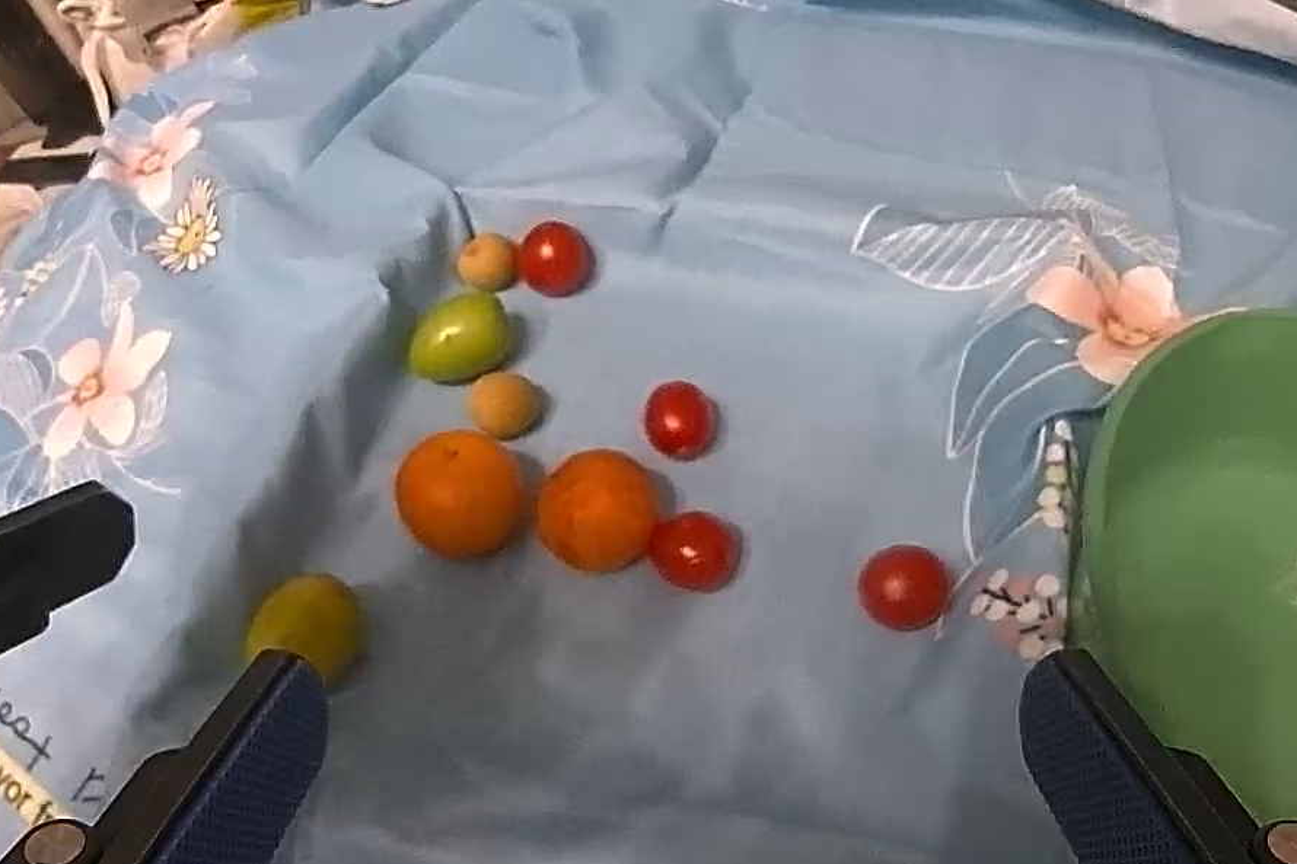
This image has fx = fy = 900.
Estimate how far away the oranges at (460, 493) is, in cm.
31.6
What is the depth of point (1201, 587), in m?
0.277
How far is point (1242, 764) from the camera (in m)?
0.236
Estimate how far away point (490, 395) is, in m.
0.345
